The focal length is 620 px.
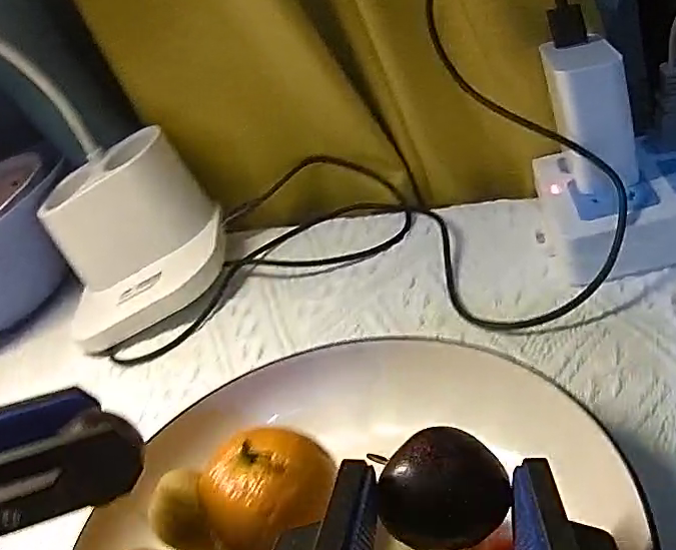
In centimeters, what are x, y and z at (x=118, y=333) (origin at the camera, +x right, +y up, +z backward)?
(-11.9, -2.9, -31.9)

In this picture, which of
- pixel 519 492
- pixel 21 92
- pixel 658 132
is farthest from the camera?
pixel 21 92

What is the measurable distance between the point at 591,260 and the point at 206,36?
0.21 meters

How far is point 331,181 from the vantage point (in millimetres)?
355

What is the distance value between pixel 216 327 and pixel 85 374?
83 millimetres

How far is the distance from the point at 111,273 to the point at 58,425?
0.20 meters

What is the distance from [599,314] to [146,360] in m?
0.22

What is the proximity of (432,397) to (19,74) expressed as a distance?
290 mm

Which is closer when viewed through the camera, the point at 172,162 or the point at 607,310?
the point at 607,310

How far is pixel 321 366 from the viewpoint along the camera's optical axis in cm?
21.4

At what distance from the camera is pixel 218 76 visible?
313 mm

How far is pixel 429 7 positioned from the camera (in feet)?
0.81

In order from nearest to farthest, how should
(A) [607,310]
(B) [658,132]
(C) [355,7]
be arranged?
(A) [607,310] → (B) [658,132] → (C) [355,7]

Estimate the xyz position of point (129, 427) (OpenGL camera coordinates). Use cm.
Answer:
(-5.4, -3.8, -14.9)

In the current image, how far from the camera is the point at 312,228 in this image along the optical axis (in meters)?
0.35

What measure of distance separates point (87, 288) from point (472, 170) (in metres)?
0.24

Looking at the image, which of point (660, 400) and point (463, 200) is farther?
point (463, 200)

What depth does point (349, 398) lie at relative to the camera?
0.21 m

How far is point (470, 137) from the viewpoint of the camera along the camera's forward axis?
0.30m

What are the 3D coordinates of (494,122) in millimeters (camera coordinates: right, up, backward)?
(73, 74, -285)

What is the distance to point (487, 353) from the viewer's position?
0.18 m

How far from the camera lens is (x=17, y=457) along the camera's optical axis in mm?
129

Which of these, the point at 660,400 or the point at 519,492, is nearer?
the point at 519,492
